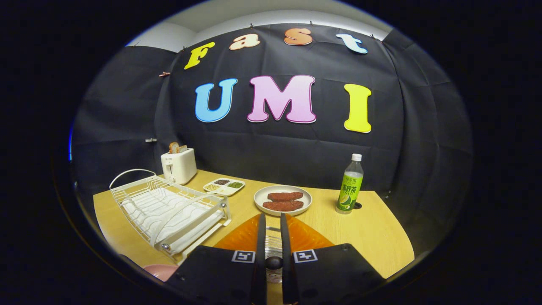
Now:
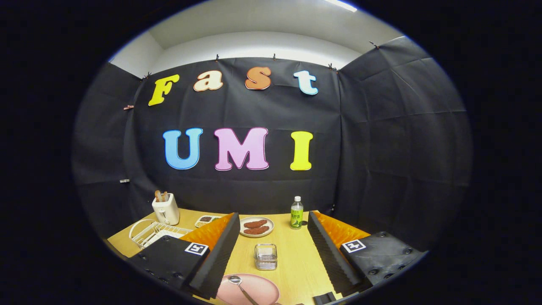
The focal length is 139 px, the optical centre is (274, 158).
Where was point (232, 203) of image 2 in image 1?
[265, 168]
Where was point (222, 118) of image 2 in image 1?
[259, 68]
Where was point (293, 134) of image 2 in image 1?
[346, 87]
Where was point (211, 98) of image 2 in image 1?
[248, 53]
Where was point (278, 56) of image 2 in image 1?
[315, 22]
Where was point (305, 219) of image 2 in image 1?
[360, 201]
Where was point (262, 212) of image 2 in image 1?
[301, 184]
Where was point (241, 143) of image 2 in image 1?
[281, 90]
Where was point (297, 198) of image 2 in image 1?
[356, 156]
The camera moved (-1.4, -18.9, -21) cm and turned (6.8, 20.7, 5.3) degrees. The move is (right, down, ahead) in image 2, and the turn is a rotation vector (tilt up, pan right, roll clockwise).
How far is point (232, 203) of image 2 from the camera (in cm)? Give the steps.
Same point in image 1: (265, 168)
Lens distortion: too large to triangulate
Estimated depth ≈ 84.4 cm
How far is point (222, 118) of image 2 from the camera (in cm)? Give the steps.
Same point in image 1: (259, 68)
Lens distortion: too large to triangulate
Estimated depth ≈ 81.7 cm
